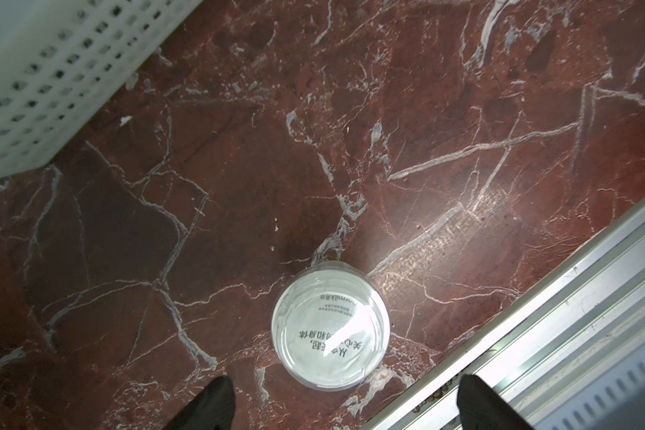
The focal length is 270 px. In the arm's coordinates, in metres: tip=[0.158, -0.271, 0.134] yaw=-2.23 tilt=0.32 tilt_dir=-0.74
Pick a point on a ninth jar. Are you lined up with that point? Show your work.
Ninth jar: pixel (332, 327)
Spot straight below the gripper: (342, 304)
Error right in the picture ≈ -0.006 m
Error up in the picture ≈ -0.015 m
Picture right, in the arm's axes = (cos(yaw), sin(yaw)) = (cos(-2.23), sin(-2.23)) = (-0.612, -0.790)
Picture up, in the arm's axes = (-sin(yaw), cos(yaw)) = (0.790, -0.612)
Move = error right × picture right + error up × picture up = -0.006 × (-0.612, -0.790) + (-0.015) × (0.790, -0.612) = (-0.008, 0.014) m
New position = tip + move = (0.158, -0.271) + (-0.008, 0.014) = (0.150, -0.257) m
Distance to move = √((-0.008)² + 0.014²) = 0.016 m
Lined up (within 0.02 m)? 0.016 < 0.02, so yes
